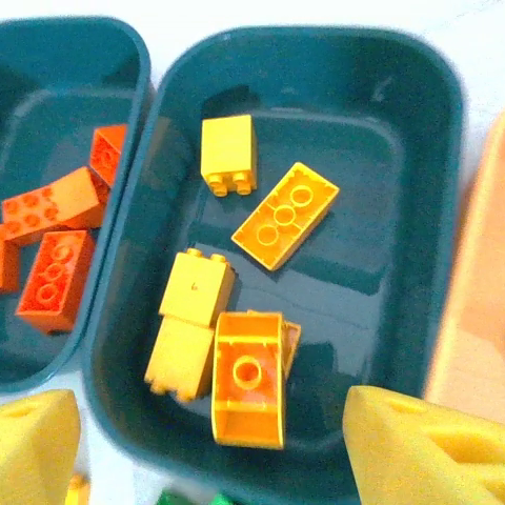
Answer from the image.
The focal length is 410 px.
(1) If a robot that mixes up left and right were told to grab the one on the left in this view, which of the yellow brick at (227,137) or the orange brick at (47,305) would it grab?
Solution: The yellow brick
(2) If someone wants the gripper to touch the orange brick at (47,305), which way, right or left, should they move it in the camera's view?
Solution: Left
